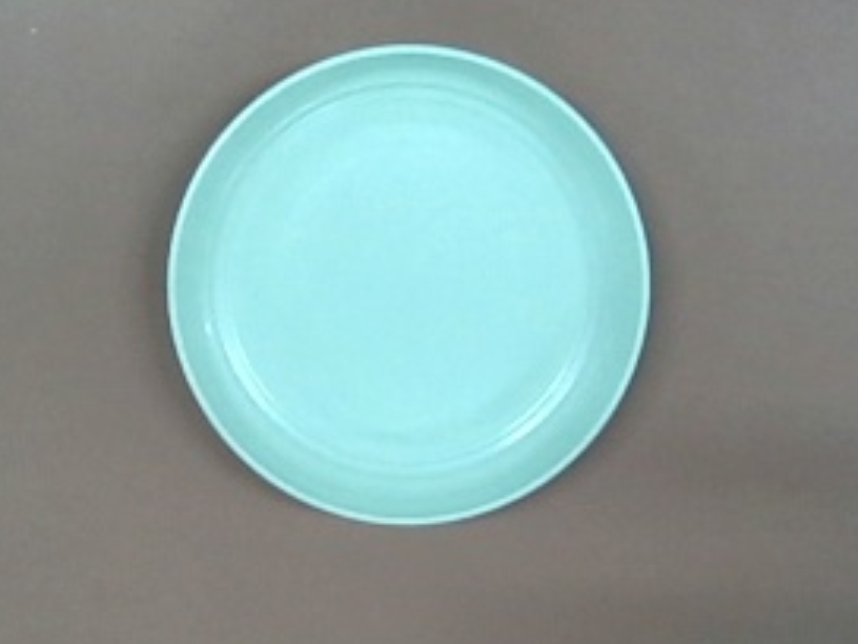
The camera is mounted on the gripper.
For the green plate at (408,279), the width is 0.199 m.
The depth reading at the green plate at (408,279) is 0.522 m.
